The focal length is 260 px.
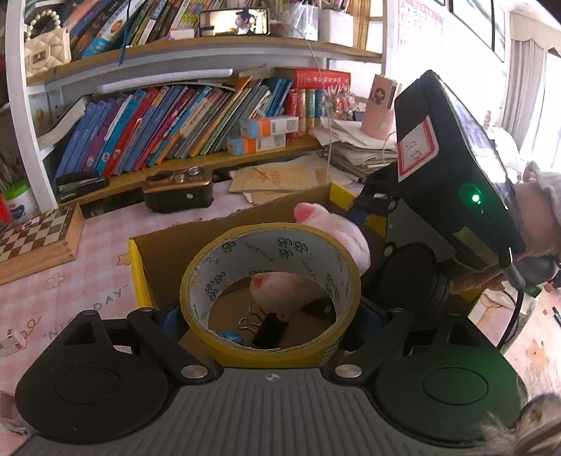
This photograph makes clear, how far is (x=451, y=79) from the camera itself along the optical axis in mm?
1200

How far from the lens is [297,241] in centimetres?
13.8

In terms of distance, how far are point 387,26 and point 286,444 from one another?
2.917 ft

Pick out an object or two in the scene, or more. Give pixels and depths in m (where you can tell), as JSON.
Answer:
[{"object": "black binder clip", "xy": [268, 326], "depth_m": 0.261}, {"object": "pink checked tablecloth", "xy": [70, 291], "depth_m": 0.302}, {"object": "yellow tape roll", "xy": [224, 347], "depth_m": 0.091}, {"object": "wooden chessboard box", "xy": [39, 239]}, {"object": "brown camera-like case", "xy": [179, 191], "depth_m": 0.454}, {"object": "open cardboard box", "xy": [165, 246], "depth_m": 0.234}]

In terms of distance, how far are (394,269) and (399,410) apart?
0.12m

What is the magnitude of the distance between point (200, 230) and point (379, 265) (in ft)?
0.54

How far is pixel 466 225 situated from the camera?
7.9 centimetres

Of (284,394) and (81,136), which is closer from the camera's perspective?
(284,394)

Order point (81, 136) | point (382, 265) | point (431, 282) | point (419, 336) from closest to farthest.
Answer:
point (419, 336)
point (431, 282)
point (382, 265)
point (81, 136)

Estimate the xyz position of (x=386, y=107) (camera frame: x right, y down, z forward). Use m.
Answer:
(0.279, -0.306, 0.539)

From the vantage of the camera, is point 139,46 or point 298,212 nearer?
point 298,212

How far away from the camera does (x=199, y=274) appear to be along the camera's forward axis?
0.411 feet

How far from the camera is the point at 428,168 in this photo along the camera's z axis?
7.6cm

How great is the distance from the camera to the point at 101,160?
0.49 meters

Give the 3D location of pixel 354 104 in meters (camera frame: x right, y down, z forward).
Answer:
(0.252, -0.389, 0.696)

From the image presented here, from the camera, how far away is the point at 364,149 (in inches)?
21.78

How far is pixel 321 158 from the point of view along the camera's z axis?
2.180ft

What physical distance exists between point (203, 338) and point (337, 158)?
59.1 cm
